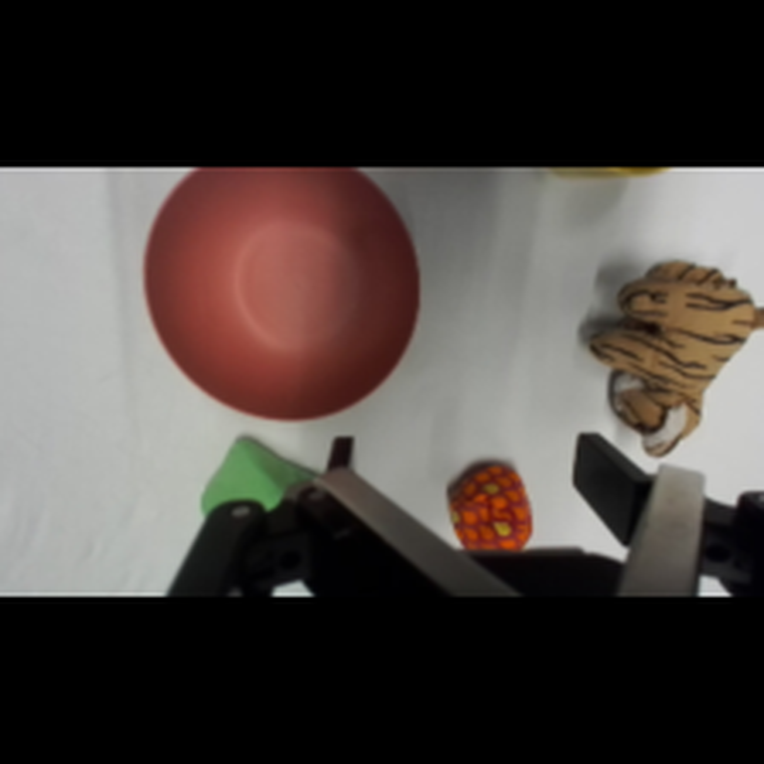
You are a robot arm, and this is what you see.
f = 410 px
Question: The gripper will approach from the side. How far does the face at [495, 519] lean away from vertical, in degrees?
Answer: around 63°

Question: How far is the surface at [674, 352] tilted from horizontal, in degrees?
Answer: around 34°

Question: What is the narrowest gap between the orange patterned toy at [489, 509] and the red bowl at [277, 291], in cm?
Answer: around 11.7 centimeters

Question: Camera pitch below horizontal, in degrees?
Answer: around 74°

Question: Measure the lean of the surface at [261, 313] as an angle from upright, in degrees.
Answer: around 86°

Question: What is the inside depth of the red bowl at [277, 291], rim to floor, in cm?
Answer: around 5.4 centimeters

